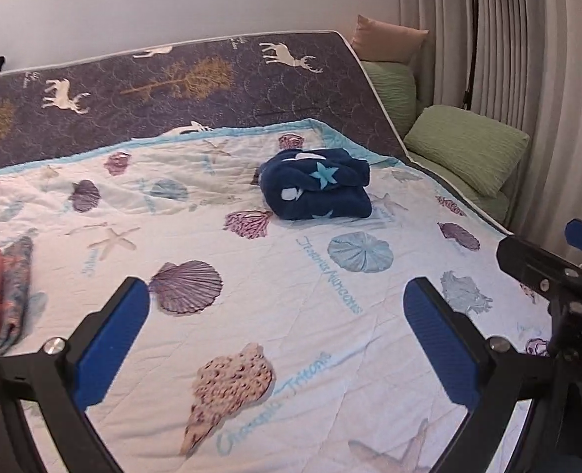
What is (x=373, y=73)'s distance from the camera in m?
1.169

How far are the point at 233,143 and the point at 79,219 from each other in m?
0.507

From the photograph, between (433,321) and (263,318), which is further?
(263,318)

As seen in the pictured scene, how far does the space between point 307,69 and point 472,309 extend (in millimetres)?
1089

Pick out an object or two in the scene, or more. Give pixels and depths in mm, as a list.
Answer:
- folded navy star-patterned fleece (318, 190): 532 mm

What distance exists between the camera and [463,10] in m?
0.947

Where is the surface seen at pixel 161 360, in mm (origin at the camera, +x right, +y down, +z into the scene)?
(-137, 140, 293)

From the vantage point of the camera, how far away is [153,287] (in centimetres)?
39.2

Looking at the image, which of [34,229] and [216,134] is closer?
[34,229]

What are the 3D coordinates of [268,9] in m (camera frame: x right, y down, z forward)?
(-0.092, -1.020, 1.095)

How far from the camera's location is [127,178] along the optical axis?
29.43 inches

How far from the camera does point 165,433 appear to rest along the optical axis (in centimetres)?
22.2

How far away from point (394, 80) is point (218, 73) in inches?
30.93

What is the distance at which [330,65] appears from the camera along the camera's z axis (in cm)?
112.3

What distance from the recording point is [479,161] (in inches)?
34.99

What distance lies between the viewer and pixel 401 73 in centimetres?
121.5

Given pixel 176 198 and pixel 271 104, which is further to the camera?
pixel 271 104

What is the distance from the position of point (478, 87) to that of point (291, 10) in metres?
0.931
